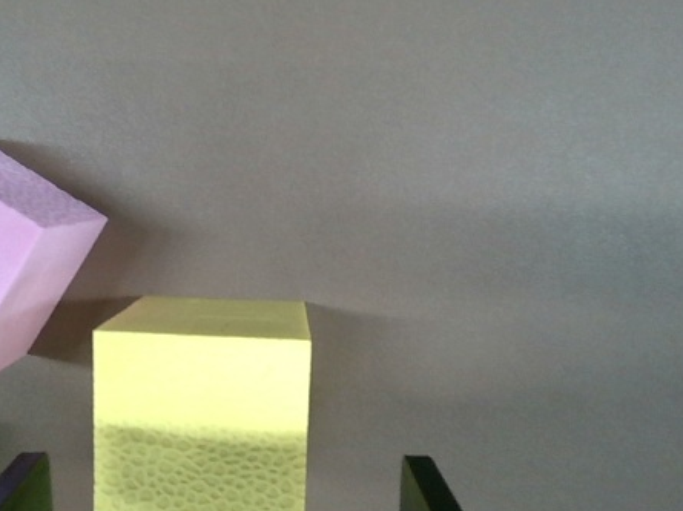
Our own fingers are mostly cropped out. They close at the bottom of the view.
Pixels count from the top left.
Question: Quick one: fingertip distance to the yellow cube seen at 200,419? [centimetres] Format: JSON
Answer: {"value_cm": 2.0}

